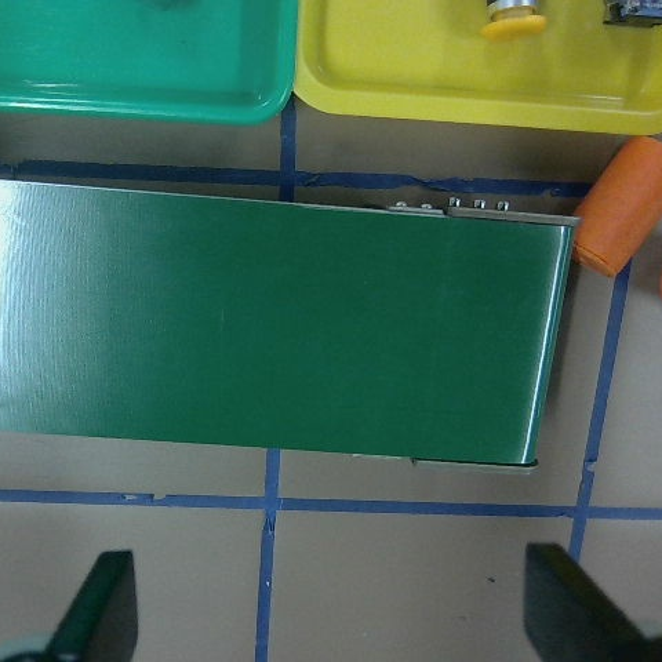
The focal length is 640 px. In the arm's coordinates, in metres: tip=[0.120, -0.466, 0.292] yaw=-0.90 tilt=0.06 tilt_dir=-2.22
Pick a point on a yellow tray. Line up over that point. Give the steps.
Yellow tray: at (378, 58)
Spot straight below the gripper: (293, 362)
Error right in the picture ≈ 0.059 m
Error up in the picture ≈ 0.184 m
Picture right, in the arm's axes = (cos(yaw), sin(yaw)) = (cos(-0.90), sin(-0.90)) = (0.622, -0.783)
Picture up, in the arm's axes = (-sin(yaw), cos(yaw)) = (0.783, 0.622)
Move = error right · picture right + error up · picture up = 0.059 · (0.622, -0.783) + 0.184 · (0.783, 0.622) = (0.181, 0.068) m
Goal = tip + move = (0.120, -0.466) + (0.181, 0.068) = (0.301, -0.398) m
Distance to move = √(0.181² + 0.068²) = 0.193 m
Lined up before moving (within 0.02 m)? 0.193 ≥ 0.02, so no
